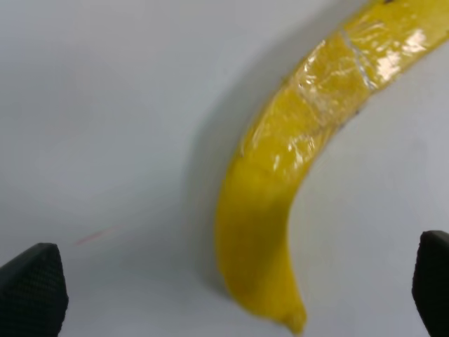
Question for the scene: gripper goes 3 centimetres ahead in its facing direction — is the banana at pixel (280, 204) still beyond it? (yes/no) Yes.
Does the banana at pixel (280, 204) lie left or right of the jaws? Right.
